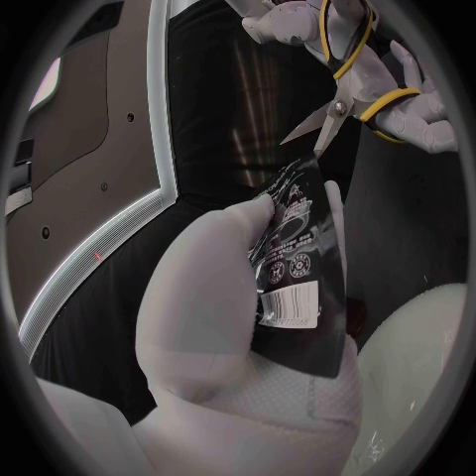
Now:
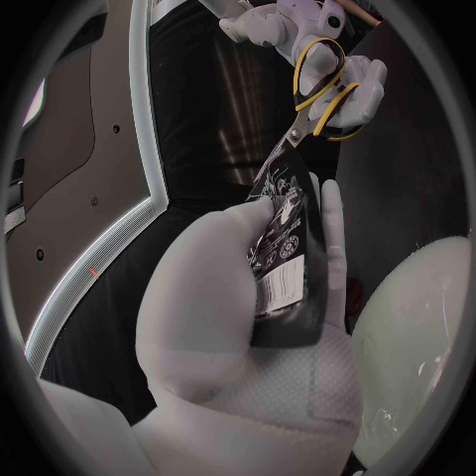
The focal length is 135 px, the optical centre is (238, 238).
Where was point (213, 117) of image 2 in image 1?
[228, 116]
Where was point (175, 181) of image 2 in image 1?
[185, 176]
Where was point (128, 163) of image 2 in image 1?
[140, 152]
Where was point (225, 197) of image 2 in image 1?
[234, 198]
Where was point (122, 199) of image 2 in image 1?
[132, 188]
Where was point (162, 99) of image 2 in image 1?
[177, 93]
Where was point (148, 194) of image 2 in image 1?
[158, 186]
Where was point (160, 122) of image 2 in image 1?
[174, 115]
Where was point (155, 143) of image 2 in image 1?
[168, 136]
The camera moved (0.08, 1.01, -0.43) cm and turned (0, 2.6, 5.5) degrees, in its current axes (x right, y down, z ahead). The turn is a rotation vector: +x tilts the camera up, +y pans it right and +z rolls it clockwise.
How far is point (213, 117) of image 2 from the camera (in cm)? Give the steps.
Match in image 1: (228, 116)
Lens distortion: too large to triangulate
Estimated depth: about 88.6 cm
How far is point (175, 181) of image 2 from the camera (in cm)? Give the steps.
Match in image 1: (185, 176)
Lens distortion: too large to triangulate
Estimated depth: about 132.9 cm
